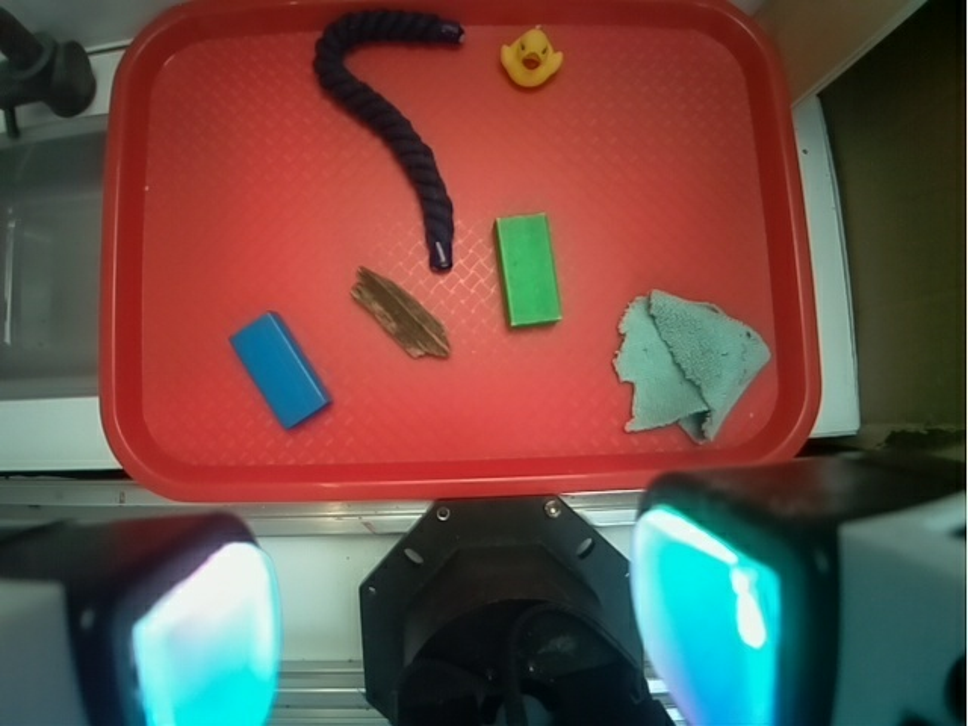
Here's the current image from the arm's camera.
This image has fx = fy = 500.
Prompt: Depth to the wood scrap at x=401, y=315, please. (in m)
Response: 0.288 metres

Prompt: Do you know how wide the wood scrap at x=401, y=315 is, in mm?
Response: 25 millimetres

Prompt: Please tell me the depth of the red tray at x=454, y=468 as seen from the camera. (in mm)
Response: 282 millimetres

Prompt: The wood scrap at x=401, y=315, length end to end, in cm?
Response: 7.0 centimetres

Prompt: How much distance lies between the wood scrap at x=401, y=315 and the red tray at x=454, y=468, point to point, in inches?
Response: 3.6 inches

